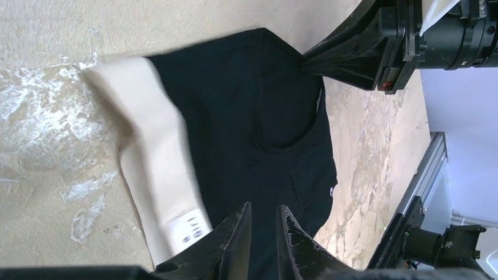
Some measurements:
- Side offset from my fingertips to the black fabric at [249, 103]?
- Left by 1.9 centimetres
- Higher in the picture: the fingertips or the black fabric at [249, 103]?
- The black fabric at [249, 103]
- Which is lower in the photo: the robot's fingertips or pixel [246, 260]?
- Pixel [246, 260]
